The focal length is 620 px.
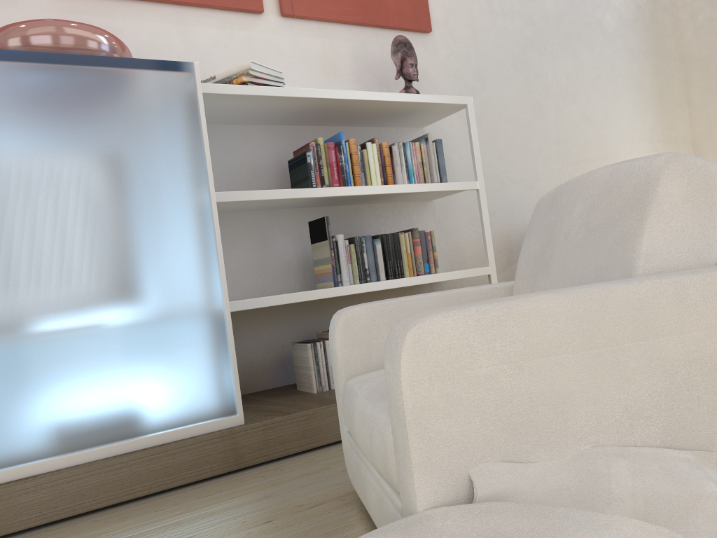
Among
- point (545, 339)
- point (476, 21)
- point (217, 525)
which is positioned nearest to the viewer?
point (545, 339)

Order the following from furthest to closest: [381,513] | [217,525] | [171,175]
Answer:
[171,175]
[217,525]
[381,513]

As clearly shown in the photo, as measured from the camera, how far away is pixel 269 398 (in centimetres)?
285

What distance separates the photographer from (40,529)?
196cm

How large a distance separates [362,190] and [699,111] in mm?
3658

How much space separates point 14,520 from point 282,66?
7.94 ft

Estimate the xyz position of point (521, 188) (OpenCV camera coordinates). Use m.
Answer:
(1.09, -0.54, 4.15)

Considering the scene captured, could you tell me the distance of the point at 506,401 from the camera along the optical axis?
1110 millimetres

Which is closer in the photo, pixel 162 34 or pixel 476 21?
pixel 162 34

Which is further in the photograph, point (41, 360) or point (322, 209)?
point (322, 209)

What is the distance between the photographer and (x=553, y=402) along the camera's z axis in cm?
113

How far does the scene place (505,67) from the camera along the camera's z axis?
13.7 ft

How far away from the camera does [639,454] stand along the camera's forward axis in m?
1.13

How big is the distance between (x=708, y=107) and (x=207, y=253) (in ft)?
15.0

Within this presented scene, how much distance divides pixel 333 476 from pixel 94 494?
2.60 feet

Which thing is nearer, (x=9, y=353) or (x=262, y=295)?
(x=9, y=353)

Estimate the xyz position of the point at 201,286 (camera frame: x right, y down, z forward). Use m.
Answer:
(-0.59, 0.07, 2.32)

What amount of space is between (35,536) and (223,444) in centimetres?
65

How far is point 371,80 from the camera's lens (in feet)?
11.8

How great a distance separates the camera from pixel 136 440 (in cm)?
216

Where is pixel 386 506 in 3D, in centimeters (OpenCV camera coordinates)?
(6, 51, 134)

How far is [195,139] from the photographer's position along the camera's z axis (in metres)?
2.35

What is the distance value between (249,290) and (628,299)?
7.31ft
